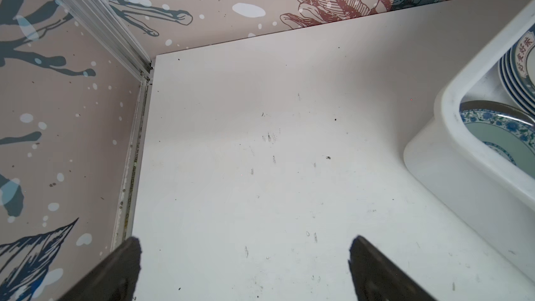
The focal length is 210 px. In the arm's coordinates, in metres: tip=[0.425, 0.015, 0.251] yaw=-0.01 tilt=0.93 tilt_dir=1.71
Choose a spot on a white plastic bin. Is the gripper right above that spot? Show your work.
White plastic bin: at (495, 205)
Where the gripper would land: (273, 240)
Offset right in the picture: about 0.211 m
Offset up in the picture: about 0.027 m
Picture right, in the arm's axes = (cos(yaw), sin(yaw)) = (cos(-0.01), sin(-0.01)) = (1.000, -0.010)
Picture up, in the arm's axes = (-sin(yaw), cos(yaw)) = (0.010, 1.000)
Move = offset right * picture right + offset up * picture up = 0.211 * (1.000, -0.010) + 0.027 * (0.010, 1.000) = (0.211, 0.025) m
Target = tip + move = (0.425, 0.015) + (0.211, 0.025) = (0.636, 0.040) m
Length of the move = sqrt(0.211^2 + 0.025^2) = 0.212 m
Lined up (within 0.02 m)? 0.212 >= 0.02, so no
